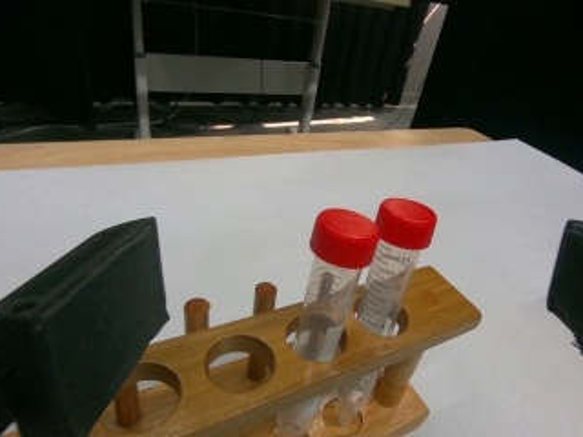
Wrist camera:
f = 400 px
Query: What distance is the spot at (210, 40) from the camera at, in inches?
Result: 75.0 in
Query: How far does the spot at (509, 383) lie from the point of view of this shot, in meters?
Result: 0.238 m
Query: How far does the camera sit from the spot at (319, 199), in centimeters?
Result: 39.2 cm
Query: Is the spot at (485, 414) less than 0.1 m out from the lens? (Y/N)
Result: N
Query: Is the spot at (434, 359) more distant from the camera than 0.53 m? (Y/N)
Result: N
